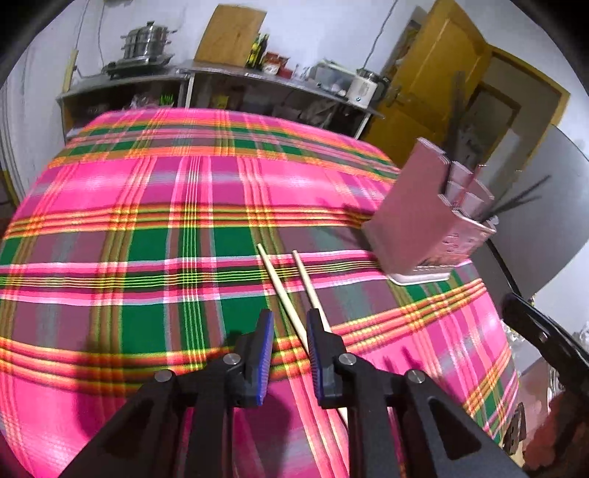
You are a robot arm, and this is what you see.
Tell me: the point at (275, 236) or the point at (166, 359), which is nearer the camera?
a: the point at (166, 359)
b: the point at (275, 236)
a
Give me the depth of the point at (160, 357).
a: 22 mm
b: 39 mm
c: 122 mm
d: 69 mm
c
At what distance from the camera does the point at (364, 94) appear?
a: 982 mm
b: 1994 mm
a
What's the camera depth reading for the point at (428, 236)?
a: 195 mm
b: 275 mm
a
